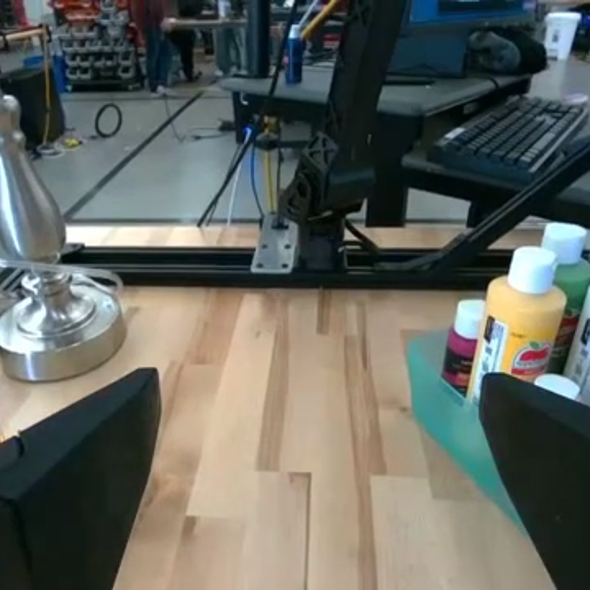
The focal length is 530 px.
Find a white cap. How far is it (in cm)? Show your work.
Location: (533, 267)
Edges: (510, 265), (553, 275)
Apparent span = √((553 − 510)² + (275 − 265)²) = 44 px
True span ≈ 2.7 cm
Depth = focal length × true span / apparent span = 530 × 2.7 / 44 = 32.5 cm
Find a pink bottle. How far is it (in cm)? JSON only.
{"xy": [462, 333], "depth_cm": 41.3}
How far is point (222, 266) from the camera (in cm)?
66.3
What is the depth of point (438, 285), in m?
0.626
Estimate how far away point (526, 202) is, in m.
0.568
